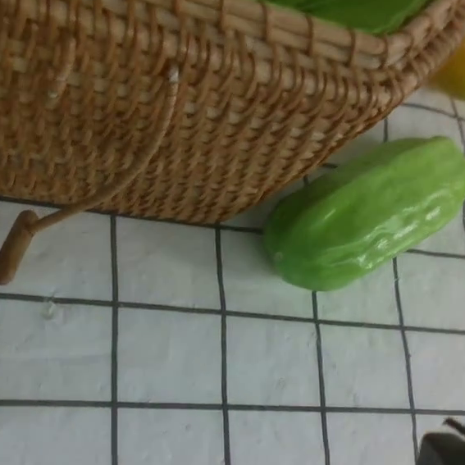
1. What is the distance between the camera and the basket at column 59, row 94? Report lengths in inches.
Approx. 8.4 in.
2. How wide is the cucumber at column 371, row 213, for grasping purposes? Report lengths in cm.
Approx. 4.6 cm.
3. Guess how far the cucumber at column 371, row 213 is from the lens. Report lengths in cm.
Approx. 31.7 cm.
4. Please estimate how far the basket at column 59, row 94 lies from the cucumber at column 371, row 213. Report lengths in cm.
Approx. 15.8 cm.
